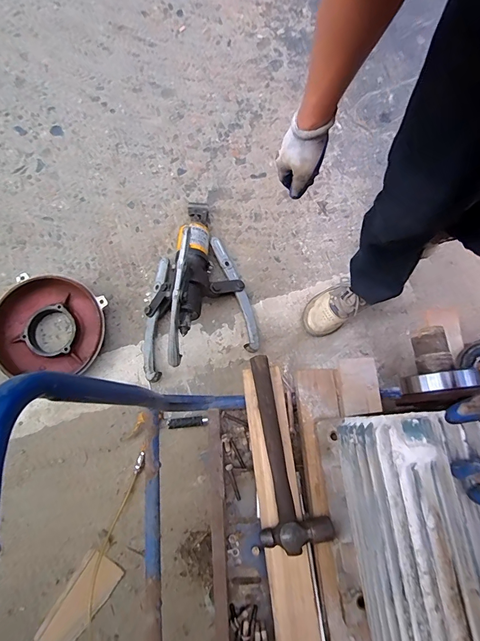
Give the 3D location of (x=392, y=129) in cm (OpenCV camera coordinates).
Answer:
(51.0, -63.9, 120.5)

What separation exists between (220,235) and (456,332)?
70.5cm

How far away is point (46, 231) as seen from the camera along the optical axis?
3.465 feet

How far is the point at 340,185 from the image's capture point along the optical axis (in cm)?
118.1

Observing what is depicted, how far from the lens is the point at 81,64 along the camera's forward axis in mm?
1160

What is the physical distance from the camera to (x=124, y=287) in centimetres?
106.7

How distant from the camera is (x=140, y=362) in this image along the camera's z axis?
40.38 inches

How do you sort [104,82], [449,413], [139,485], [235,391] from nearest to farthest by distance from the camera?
1. [449,413]
2. [139,485]
3. [235,391]
4. [104,82]

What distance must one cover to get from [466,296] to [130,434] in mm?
1083

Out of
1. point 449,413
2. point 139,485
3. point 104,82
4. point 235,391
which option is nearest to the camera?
point 449,413

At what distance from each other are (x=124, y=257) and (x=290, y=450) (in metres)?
0.734

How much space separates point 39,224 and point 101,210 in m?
0.180

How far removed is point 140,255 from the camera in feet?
3.603

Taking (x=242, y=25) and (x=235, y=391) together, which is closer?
(x=235, y=391)

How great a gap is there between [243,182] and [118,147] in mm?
411

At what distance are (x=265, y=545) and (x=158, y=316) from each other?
62.4 cm

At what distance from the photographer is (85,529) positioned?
2.876 ft

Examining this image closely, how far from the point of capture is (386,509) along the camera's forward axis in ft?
1.513

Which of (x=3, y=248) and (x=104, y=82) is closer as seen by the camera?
(x=3, y=248)

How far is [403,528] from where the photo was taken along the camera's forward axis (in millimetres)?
440

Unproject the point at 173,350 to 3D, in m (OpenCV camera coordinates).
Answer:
(-0.170, 0.076, 0.925)

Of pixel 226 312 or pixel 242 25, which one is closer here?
pixel 226 312

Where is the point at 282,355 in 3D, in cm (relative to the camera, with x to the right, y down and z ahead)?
(12.9, 10.5, 108.3)
